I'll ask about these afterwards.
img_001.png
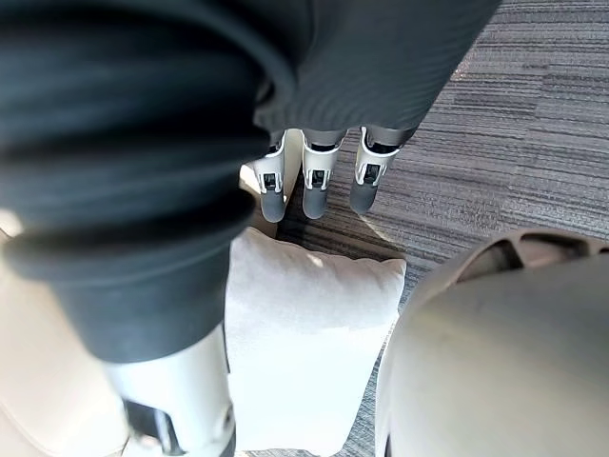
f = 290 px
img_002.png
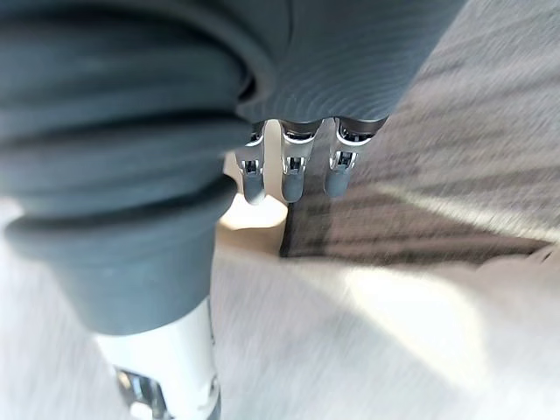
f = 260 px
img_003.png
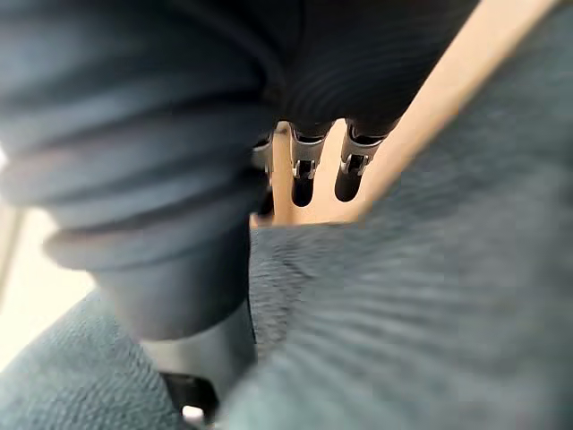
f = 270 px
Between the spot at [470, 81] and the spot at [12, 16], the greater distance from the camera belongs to the spot at [470, 81].
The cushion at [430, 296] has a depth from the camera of 5.1 cm.
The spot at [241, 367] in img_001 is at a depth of 39.5 cm.
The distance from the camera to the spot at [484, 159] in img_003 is 6.0 cm.
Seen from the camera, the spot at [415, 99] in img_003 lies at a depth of 21.6 cm.
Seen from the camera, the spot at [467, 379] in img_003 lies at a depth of 3.9 cm.
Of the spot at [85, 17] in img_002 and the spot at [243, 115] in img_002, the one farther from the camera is the spot at [243, 115] in img_002.
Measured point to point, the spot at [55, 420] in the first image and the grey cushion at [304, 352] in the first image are 34.9 cm apart.
